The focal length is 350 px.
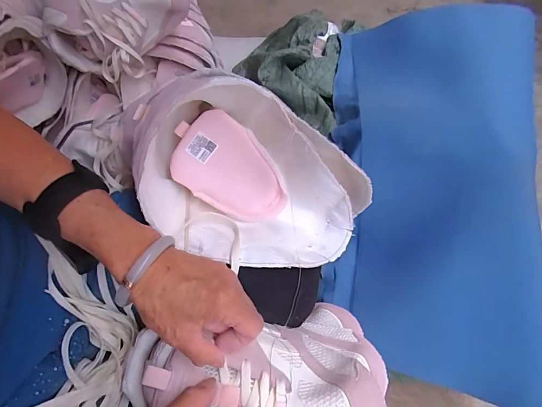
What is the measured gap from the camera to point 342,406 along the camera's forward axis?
0.954ft

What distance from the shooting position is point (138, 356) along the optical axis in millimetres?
321

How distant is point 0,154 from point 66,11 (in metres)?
0.378

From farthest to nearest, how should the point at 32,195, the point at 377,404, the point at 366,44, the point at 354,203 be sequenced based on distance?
the point at 366,44, the point at 354,203, the point at 377,404, the point at 32,195

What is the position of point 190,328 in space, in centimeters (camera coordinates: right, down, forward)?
(-6.2, 9.5, 26.2)

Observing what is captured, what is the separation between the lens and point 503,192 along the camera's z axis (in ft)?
1.801

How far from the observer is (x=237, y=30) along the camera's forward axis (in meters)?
1.123

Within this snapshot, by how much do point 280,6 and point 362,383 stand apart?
3.667 ft

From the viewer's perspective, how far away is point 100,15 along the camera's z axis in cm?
51.0

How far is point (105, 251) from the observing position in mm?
255

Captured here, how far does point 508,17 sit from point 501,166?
335 mm

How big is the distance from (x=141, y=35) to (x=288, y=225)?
42.0 centimetres

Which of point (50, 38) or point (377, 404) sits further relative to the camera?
point (50, 38)

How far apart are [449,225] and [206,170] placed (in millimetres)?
394

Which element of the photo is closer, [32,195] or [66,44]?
[32,195]

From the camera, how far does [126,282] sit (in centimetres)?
24.8

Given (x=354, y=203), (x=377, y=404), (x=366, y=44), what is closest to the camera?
(x=377, y=404)

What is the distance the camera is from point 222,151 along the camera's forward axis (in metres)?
0.356

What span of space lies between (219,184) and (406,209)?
13.40 inches

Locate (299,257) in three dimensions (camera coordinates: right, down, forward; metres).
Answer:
(0.026, 0.053, 0.344)

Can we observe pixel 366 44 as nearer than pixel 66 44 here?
No

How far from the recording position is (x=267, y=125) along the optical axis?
0.335m

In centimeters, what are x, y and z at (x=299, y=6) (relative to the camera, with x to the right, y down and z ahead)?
(8.6, -62.3, 111.6)
